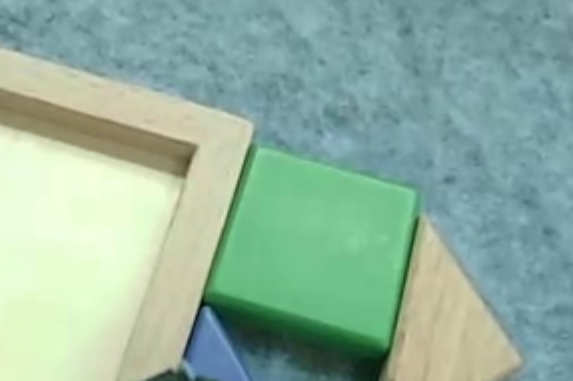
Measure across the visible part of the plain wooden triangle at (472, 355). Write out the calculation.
Actual size ~ 2.4 cm
Edges: (394, 336), (520, 367)
Apparent size = sqrt((520 - 394)**2 + (367 - 336)**2) = 130 px
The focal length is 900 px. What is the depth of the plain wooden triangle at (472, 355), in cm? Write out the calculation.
Distance from the camera = focal length * actual size / apparent size = 900 * 2.4 / 130 = 16.6 cm
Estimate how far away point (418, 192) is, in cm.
19.1
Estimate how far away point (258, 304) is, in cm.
16.7
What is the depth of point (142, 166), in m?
0.18
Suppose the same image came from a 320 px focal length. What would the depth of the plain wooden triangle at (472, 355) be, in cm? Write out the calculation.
Distance from the camera = focal length * actual size / apparent size = 320 * 2.4 / 130 = 5.9 cm
